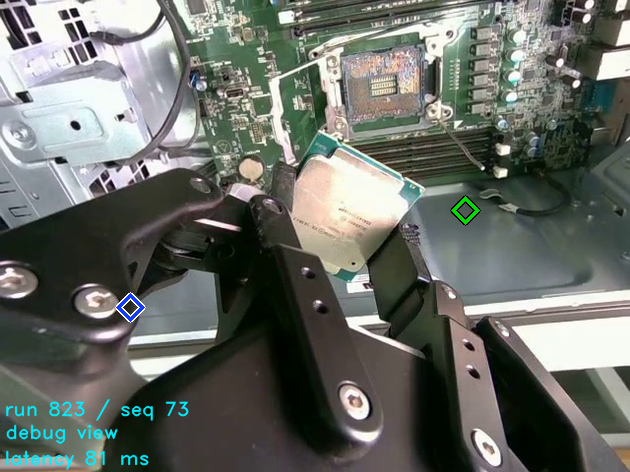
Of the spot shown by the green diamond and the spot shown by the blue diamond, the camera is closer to the spot shown by the blue diamond.
